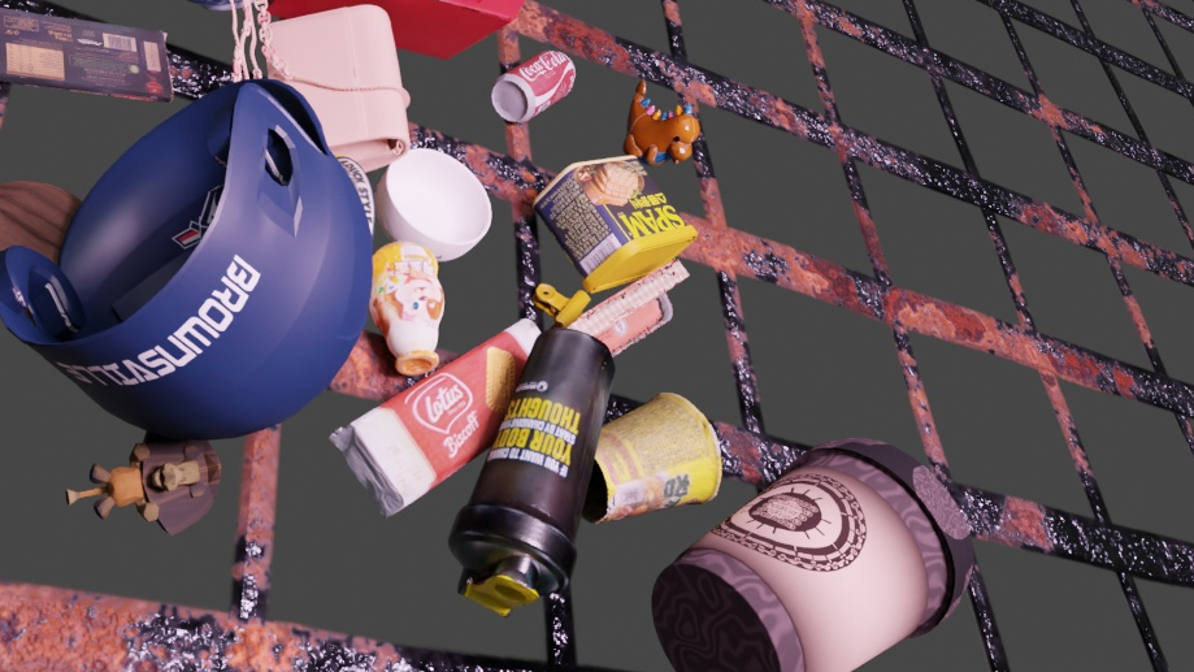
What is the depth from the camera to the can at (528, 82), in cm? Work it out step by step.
Edge pixels: (495, 111), (572, 61)
Real size parallel to the image plane ≈ 9.6 cm
Size in the image = √((572 − 495)² + (111 − 61)²) = 92 px
Focal length ≈ 1190 px
Distance = focal length × real size ÷ size in the image = 1190 × 9.6 ÷ 92 = 124.2 cm
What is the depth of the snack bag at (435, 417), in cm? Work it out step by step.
Edge pixels: (337, 449), (540, 329)
Real size parallel to the image plane ≈ 19.3 cm
Size in the image = √((540 − 337)² + (449 − 329)²) = 236 px
Distance = focal length × real size ÷ size in the image = 1190 × 19.3 ÷ 236 = 97.3 cm
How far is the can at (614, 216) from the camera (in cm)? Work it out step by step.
Edge pixels: (577, 161), (650, 272)
Real size parallel to the image plane ≈ 12.9 cm
Size in the image = √((650 − 577)² + (272 − 161)²) = 133 px
Distance = focal length × real size ÷ size in the image = 1190 × 12.9 ÷ 133 = 115.4 cm
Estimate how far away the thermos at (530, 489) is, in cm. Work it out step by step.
Edge pixels: (567, 328), (496, 613)
Real size parallel to the image plane ≈ 22.6 cm
Size in the image = √((567 − 496)² + (613 − 328)²) = 294 px
Distance = focal length × real size ÷ size in the image = 1190 × 22.6 ÷ 294 = 91.5 cm
